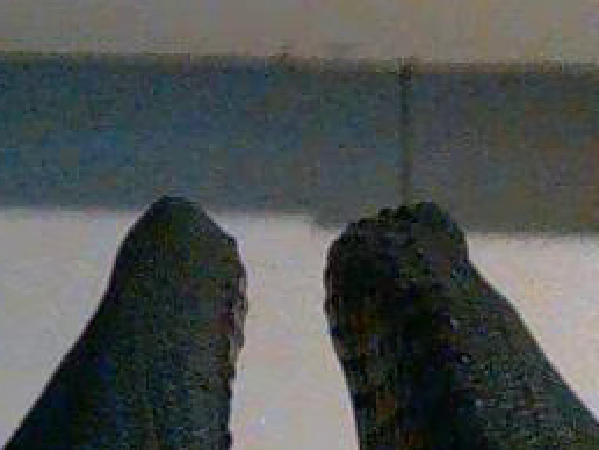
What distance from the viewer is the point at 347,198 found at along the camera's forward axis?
0.64 m

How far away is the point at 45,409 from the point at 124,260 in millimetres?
21

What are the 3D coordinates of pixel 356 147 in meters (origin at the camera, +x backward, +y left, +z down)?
(-0.648, -0.037, -0.055)

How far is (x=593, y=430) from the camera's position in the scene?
70 mm

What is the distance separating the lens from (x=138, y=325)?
0.239 feet

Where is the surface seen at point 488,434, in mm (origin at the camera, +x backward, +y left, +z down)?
(-67, -13, 14)

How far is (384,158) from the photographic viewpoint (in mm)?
647

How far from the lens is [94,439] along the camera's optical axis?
6.3 centimetres

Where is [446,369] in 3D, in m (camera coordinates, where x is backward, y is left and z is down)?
(-0.072, -0.011, 0.011)

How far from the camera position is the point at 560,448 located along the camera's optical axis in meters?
0.07

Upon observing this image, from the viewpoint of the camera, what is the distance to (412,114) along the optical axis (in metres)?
0.66

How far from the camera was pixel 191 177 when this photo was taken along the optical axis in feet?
2.07

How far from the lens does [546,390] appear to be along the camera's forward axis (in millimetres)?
71
